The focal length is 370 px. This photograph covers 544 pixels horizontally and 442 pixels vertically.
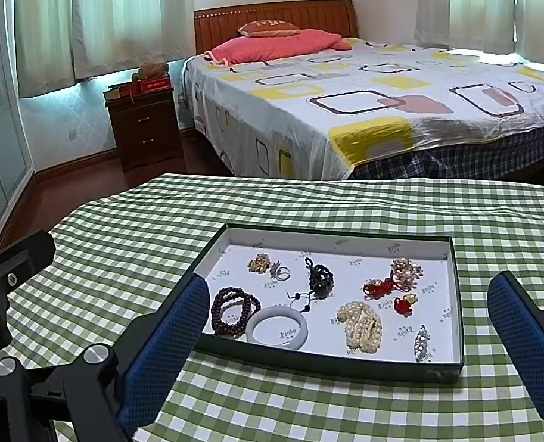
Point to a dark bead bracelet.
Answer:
(233, 311)

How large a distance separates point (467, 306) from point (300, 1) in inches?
113.28

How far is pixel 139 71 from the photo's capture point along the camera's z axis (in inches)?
86.33

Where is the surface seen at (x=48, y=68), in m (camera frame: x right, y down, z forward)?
(-1.607, -0.954, 2.038)

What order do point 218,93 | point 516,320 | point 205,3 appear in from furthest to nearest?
point 205,3 > point 218,93 > point 516,320

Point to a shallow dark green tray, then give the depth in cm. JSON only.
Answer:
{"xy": [325, 362], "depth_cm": 33.3}

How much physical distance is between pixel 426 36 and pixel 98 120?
238.3 centimetres

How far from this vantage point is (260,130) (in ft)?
3.657

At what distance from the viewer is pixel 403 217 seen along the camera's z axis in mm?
557

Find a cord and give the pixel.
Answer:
(319, 280)

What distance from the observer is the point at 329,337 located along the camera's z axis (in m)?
0.390

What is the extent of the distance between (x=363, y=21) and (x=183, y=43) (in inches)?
58.63

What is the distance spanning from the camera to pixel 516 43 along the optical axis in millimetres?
1460

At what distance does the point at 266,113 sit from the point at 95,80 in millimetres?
1917

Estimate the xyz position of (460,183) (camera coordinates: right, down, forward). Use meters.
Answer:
(0.370, -0.070, 0.655)

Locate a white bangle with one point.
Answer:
[277,327]

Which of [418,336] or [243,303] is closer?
[418,336]

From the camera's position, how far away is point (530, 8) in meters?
1.235

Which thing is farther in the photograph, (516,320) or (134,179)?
(134,179)

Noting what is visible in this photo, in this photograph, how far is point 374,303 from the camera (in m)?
0.422

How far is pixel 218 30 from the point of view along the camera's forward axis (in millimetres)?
2434

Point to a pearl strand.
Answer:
(361, 320)
